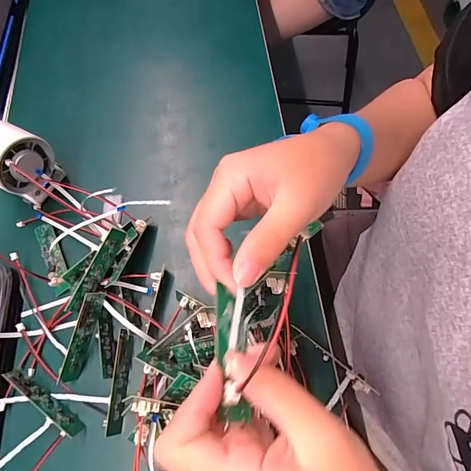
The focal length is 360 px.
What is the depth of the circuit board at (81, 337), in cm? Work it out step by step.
Endpoints: (97, 292), (68, 382)
Real size ≈ 8.4 cm
Size in the image = √((97 - 68)² + (382 - 292)²) = 95 px
Depth = focal length · real size / size in the image = 360 · 8.4 / 95 = 31.8 cm
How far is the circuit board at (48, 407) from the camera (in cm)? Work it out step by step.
Endpoints: (12, 370), (79, 433)
Real size ≈ 7.9 cm
Size in the image = √((79 - 12)² + (433 - 370)²) = 92 px
Depth = focal length · real size / size in the image = 360 · 7.9 / 92 = 30.9 cm
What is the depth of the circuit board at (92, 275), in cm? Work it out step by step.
Endpoints: (121, 229), (71, 312)
Real size ≈ 8.9 cm
Size in the image = √((121 - 71)² + (312 - 229)²) = 97 px
Depth = focal length · real size / size in the image = 360 · 8.9 / 97 = 33.0 cm
